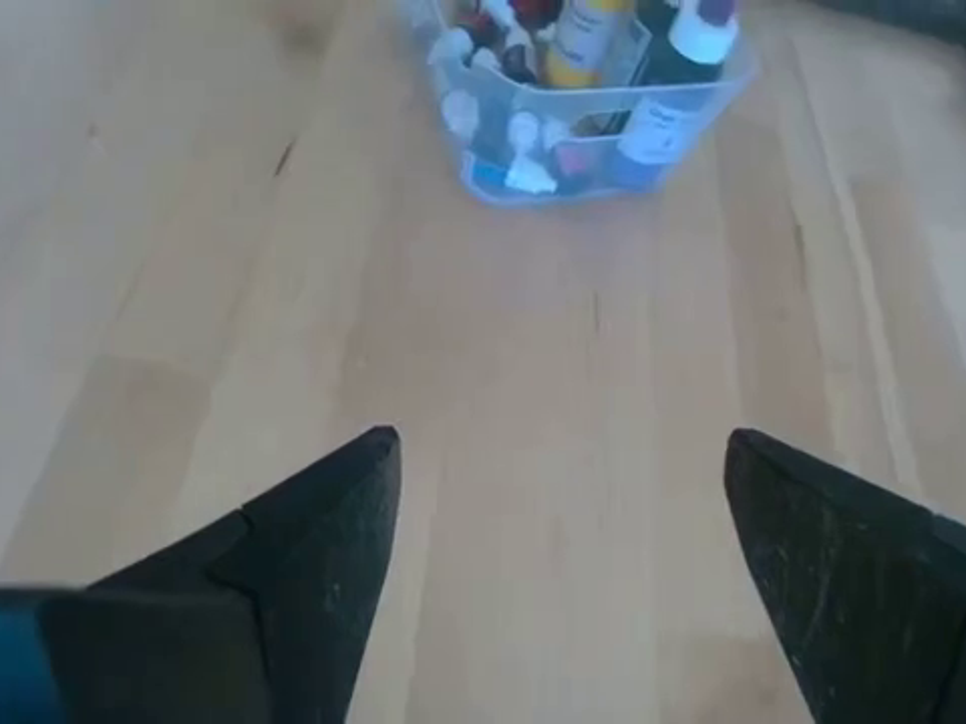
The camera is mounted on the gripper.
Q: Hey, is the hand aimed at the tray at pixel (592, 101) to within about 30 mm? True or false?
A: False.
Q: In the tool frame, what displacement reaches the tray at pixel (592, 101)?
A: 29 mm to the right, then 63 mm up, then 205 mm forward.
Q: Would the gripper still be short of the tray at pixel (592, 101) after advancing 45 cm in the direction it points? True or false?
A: False.
